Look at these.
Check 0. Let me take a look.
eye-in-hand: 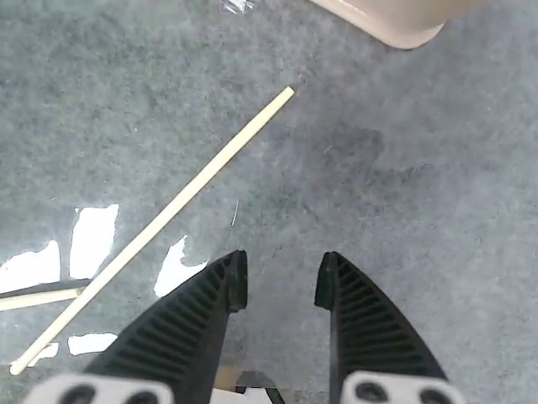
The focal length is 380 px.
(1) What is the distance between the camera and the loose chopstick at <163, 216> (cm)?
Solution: 18.5 centimetres
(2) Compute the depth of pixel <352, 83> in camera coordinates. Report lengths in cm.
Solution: 18.1 centimetres
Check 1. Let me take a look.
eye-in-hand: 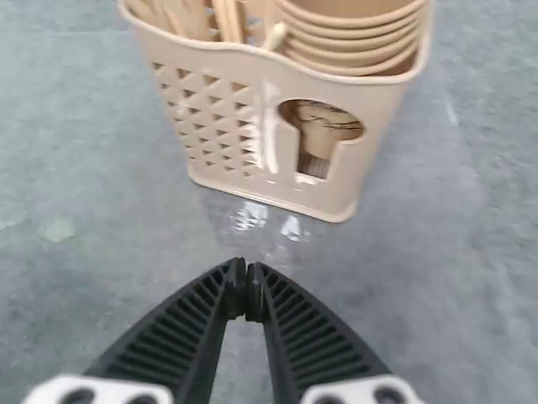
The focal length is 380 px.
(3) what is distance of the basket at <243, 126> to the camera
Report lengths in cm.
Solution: 23.2 centimetres
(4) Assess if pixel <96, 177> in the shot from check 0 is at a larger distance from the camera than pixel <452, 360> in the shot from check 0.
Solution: no
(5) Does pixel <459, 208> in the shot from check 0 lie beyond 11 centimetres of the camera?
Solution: yes
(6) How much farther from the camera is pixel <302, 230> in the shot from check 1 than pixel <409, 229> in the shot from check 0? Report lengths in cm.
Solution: 11.3 centimetres
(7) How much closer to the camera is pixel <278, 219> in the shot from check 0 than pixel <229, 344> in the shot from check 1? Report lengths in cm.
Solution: 7.9 centimetres
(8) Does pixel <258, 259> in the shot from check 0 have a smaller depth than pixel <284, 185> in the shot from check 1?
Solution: yes
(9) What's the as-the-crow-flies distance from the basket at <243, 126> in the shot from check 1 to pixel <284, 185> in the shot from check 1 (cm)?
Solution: 7.0 centimetres
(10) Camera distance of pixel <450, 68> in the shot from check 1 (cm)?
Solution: 38.8 centimetres
